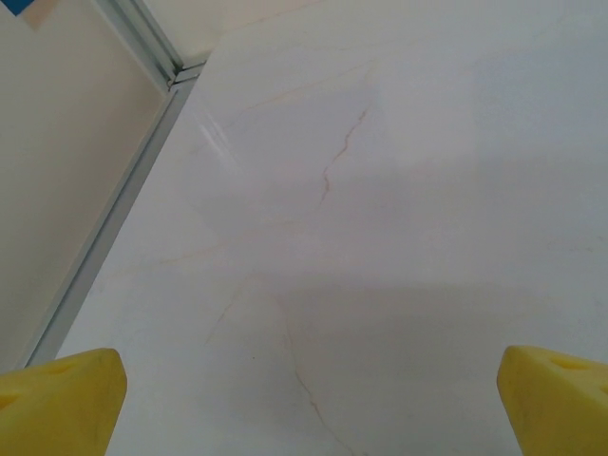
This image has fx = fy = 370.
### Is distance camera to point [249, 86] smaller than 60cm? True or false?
true

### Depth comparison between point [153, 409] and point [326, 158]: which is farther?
point [326, 158]

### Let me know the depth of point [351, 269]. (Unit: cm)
21.1

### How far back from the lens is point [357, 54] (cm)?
34.0

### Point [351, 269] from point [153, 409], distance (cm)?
13.5

